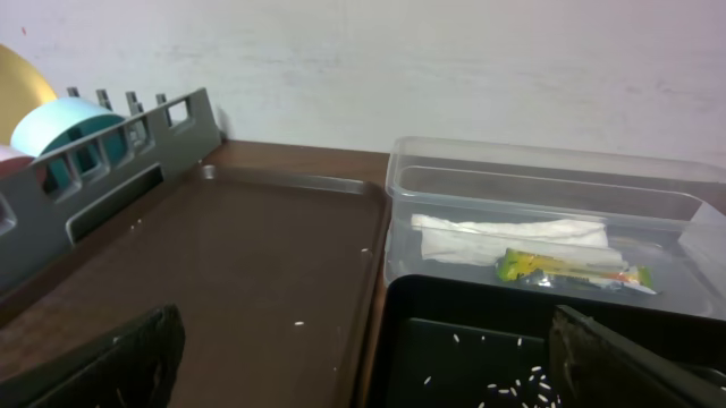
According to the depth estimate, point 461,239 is 38.0 centimeters from the camera.
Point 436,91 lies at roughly 55.8 centimeters from the camera.
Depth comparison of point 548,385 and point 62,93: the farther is point 62,93.
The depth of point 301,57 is 56.3 centimeters.
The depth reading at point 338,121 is 60.5 centimeters.
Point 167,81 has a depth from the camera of 61.8 centimeters.
